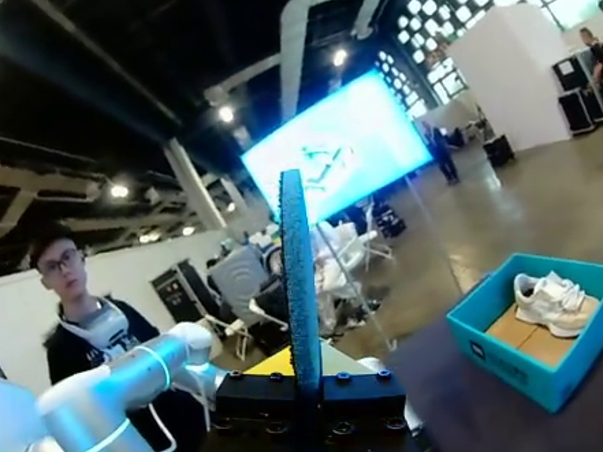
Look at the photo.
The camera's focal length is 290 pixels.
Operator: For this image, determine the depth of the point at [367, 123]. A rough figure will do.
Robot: 1.6m.
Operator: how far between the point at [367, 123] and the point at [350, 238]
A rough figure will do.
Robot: 1.5m.
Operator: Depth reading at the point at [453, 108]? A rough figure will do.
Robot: 5.8m.
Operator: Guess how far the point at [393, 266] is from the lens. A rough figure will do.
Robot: 3.7m.
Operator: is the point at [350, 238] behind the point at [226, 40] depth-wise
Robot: No.
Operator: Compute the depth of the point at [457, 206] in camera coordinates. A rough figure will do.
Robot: 4.3m.
